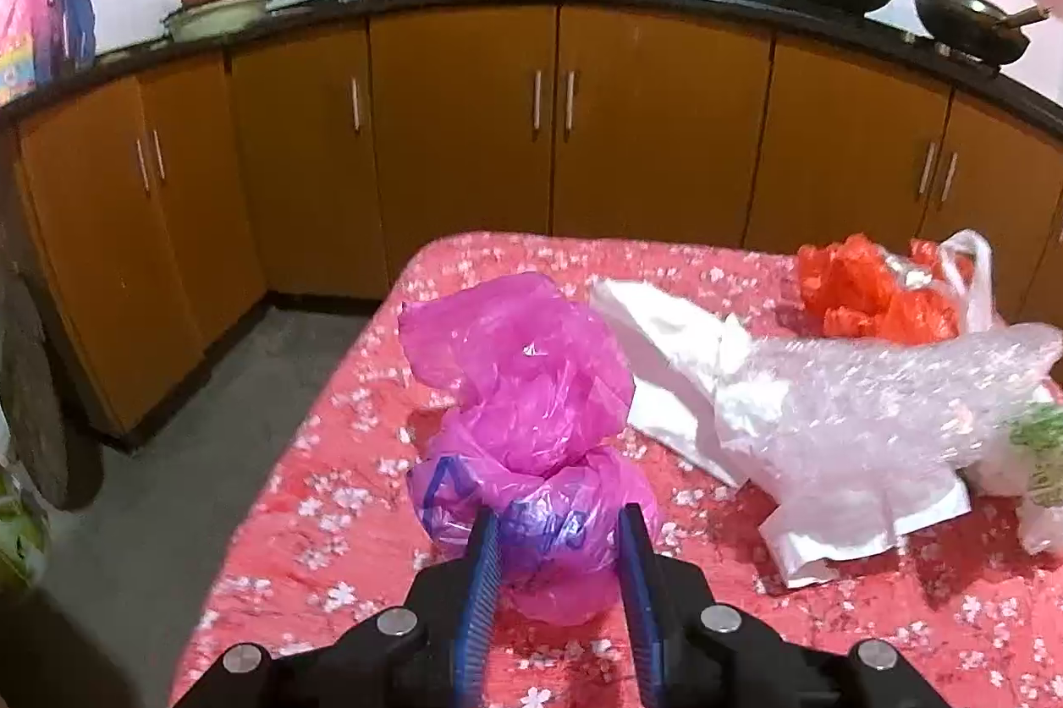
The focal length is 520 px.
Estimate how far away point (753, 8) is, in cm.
66.5
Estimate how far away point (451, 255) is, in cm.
37.8
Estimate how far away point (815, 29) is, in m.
0.661
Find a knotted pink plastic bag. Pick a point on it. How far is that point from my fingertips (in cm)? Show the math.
Where the fingertips would meet: at (560, 526), depth ≈ 13.1 cm
Knotted pink plastic bag: at (537, 377), depth ≈ 14.2 cm
Ahead = object depth - fingertip depth = 14.2 - 13.1 = 1.1 cm
Right of the fingertips ≈ -0.7 cm
Down from the fingertips ≈ -3.8 cm
Total distance = √(ahead² + right² + down²) = √(1.1² + (-0.7)² + (-3.8)²) = 4.0 cm
